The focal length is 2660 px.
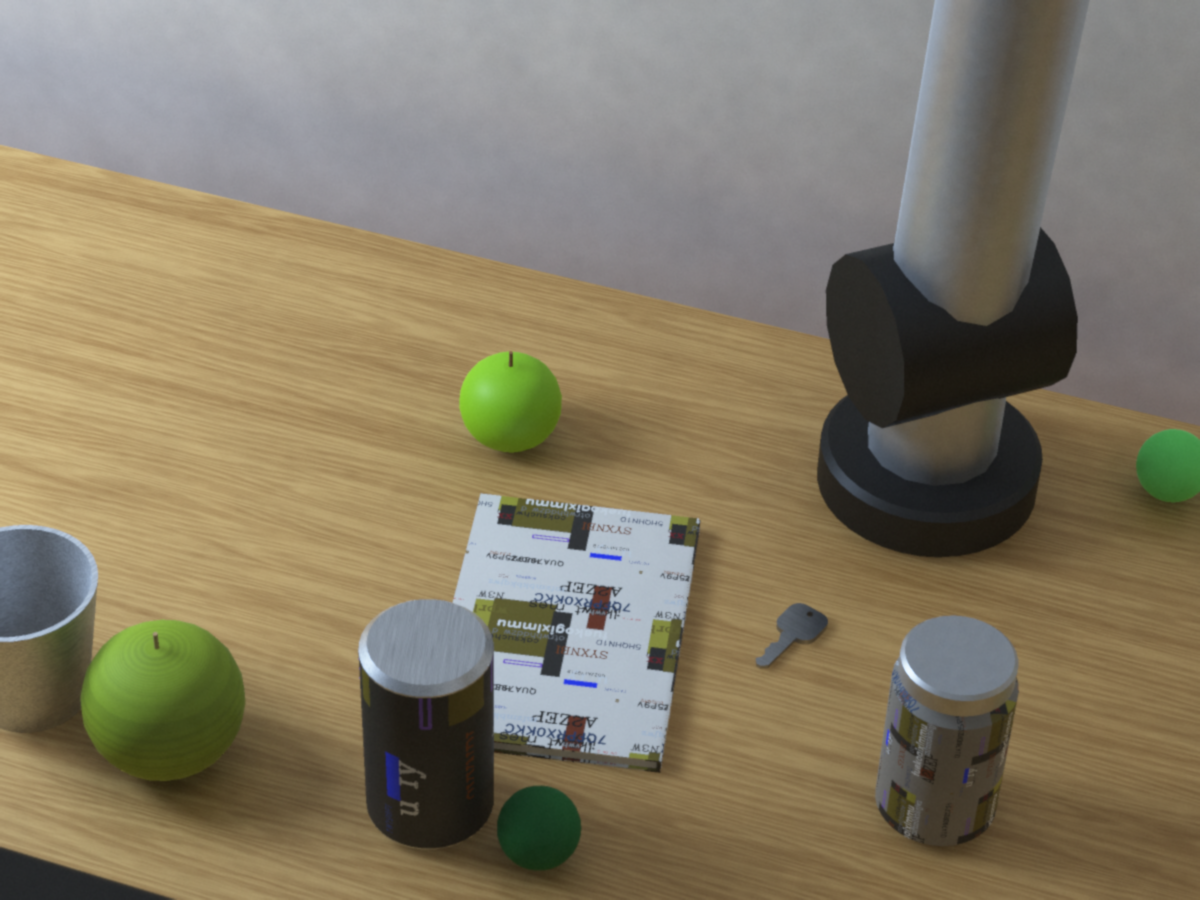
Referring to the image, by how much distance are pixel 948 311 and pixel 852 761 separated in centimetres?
24.7

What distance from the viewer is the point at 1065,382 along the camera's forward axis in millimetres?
1764

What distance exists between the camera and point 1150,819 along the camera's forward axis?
1.382 metres

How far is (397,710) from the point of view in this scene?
128.4 centimetres

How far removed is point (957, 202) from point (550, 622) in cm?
32.0

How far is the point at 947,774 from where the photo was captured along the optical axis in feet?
4.335

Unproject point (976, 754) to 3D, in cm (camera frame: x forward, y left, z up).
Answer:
(131.3, -18.6, -15.1)

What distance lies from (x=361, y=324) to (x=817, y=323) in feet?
1.070

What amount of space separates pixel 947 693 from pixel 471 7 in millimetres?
650

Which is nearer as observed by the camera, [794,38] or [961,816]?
[961,816]

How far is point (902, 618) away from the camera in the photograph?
1487 millimetres

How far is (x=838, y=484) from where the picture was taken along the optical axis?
1.526m

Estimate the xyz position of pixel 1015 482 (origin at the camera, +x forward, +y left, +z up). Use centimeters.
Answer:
(152.2, -23.8, -1.9)

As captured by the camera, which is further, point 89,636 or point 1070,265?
point 1070,265

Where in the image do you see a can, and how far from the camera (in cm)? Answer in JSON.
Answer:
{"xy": [428, 723], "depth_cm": 128.7}

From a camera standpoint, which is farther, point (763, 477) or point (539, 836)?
point (763, 477)

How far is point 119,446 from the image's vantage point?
62.11 inches

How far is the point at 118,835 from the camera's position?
135.7 cm
